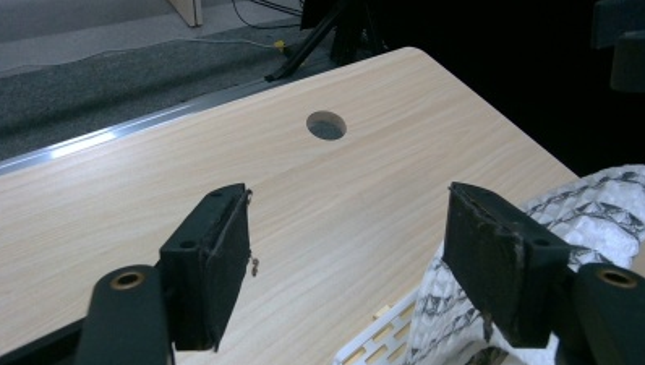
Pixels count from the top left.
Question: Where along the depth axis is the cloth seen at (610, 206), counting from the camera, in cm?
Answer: Somewhere near 15.1 cm.

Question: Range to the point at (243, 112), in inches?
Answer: Around 16.3 in.

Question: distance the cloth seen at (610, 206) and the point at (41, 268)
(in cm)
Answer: Looks like 36.8 cm.

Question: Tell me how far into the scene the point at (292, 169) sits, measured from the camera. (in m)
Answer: It's roughly 0.377 m from the lens.

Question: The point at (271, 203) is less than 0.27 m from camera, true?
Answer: nope

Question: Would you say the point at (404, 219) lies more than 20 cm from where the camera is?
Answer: yep

